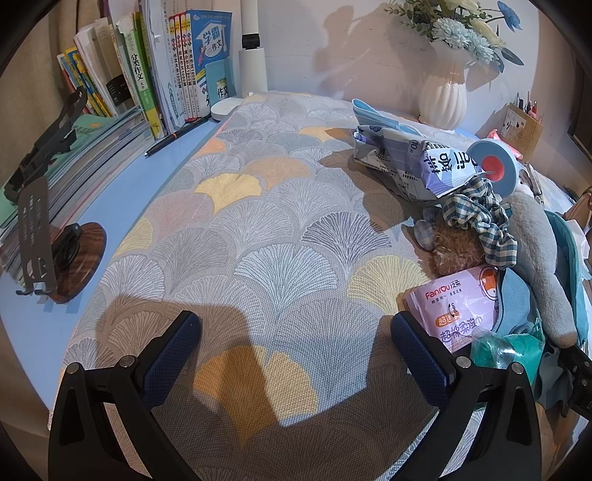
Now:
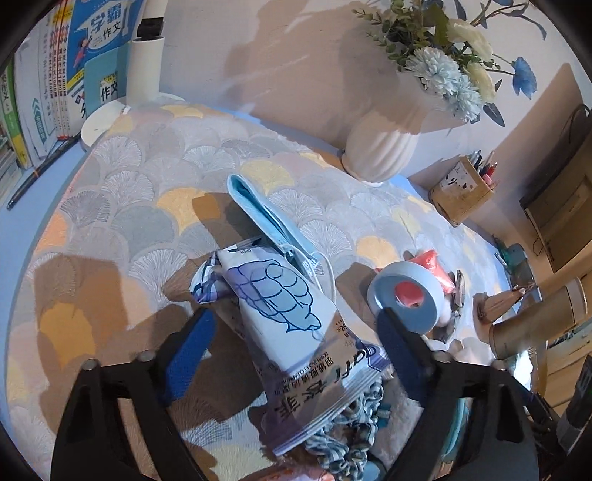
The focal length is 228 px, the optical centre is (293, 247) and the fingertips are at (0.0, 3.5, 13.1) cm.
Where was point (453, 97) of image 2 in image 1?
[470, 46]
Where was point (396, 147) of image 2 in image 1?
[452, 95]
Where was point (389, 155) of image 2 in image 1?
[449, 102]
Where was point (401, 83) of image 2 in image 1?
[437, 51]
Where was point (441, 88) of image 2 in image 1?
[459, 42]
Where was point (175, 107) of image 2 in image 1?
[288, 93]
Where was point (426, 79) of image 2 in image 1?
[448, 39]
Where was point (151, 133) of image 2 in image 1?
[279, 102]
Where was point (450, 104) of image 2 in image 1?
[471, 51]
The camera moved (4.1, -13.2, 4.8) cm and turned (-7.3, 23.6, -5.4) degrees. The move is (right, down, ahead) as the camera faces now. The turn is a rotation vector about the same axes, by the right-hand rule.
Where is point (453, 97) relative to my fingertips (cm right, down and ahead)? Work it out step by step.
In image 1: (470, 46)
Lens distortion: too large to triangulate
Depth by eye ~ 15.8 cm
Right of the camera ~ 17.1 cm
Down from the camera ~ -16.0 cm
Offset = (right, down, depth) - fingertips = (17.1, -16.0, 15.8) - (0.0, 3.5, 13.1) = (17.1, -19.5, 2.7) cm
If I closed now, would that point be between the fingertips? no
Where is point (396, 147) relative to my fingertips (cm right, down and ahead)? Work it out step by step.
In image 1: (452, 95)
Lens distortion: too large to triangulate
Depth by eye ~ 24.1 cm
Right of the camera ~ 12.6 cm
Down from the camera ~ -12.3 cm
Offset = (right, down, depth) - fingertips = (12.6, -12.3, 24.1) - (0.0, 3.5, 13.1) = (12.6, -15.8, 11.0) cm
If I closed now, would that point be between the fingertips? no
